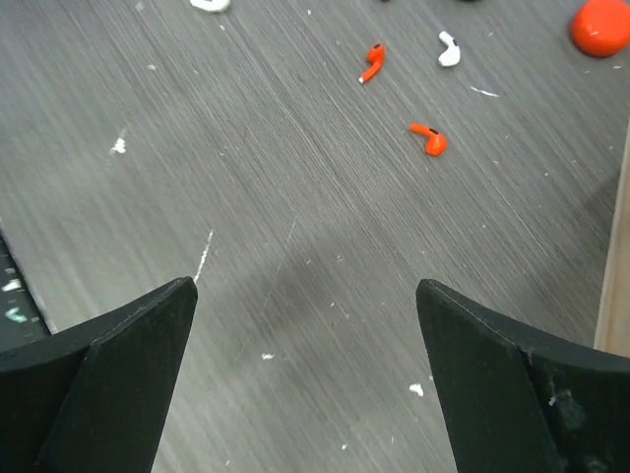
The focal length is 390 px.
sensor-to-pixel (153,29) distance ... 31cm
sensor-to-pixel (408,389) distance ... 27cm
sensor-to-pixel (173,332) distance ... 13cm
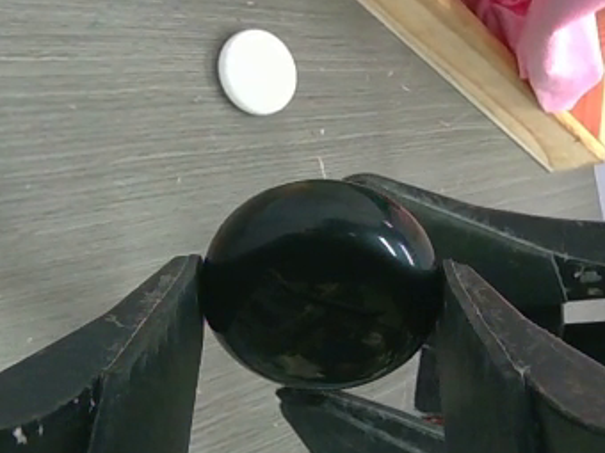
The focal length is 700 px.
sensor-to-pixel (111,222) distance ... 34cm
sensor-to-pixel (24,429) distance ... 6cm
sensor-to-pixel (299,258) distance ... 13cm
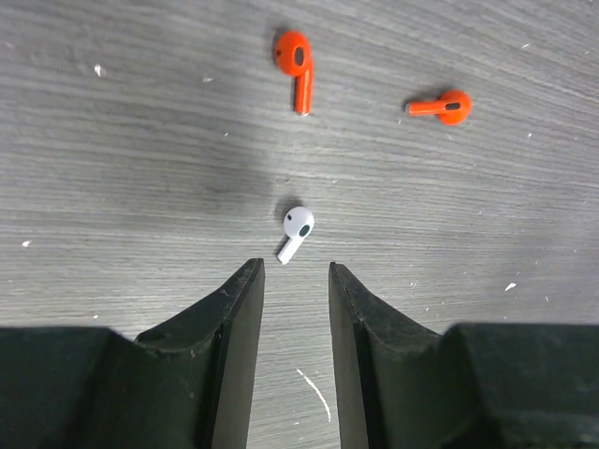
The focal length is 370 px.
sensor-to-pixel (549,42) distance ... 19cm
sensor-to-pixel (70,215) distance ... 14cm
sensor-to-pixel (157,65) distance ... 13cm
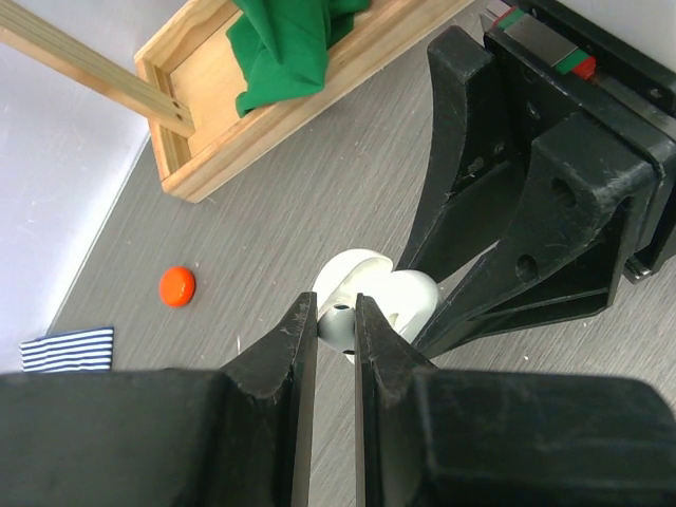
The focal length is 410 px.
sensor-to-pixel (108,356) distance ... 55cm
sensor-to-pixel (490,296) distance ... 14cm
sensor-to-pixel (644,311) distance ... 29cm
